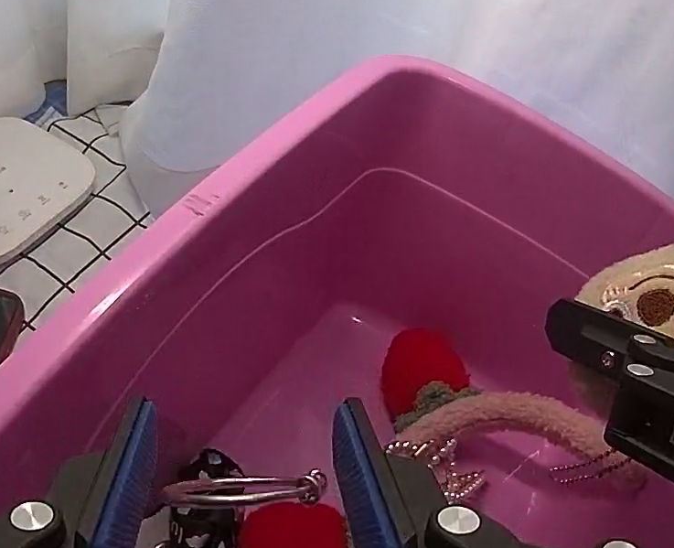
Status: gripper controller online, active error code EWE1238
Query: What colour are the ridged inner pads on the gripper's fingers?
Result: Blue
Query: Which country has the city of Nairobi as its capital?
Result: Nairobi is the capital of Kenya.
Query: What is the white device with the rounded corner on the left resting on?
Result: A white cloth with black grid lines
Query: Give me the depth of the spot near <299, 542>. In centimeters, please. Roughly is fine. Leave out the unit.
Result: 26
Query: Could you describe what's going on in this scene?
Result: A gripper with two dark fingers reaches over a pink plastic tub holding a few soft and shiny items, including fuzzy red pieces, a fluffy pinkish band and some beaded strands. White fabric hangs behind the tub, and a pale device sits on a grid-patterned cloth to the left.
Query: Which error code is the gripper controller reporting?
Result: The gripper controller is reporting error code EWE1238.
Query: What's the depth of the pink tub near <99, 299> in this frame? In centimeters, please. Roughly is fine. Leave out the unit.
Result: 15
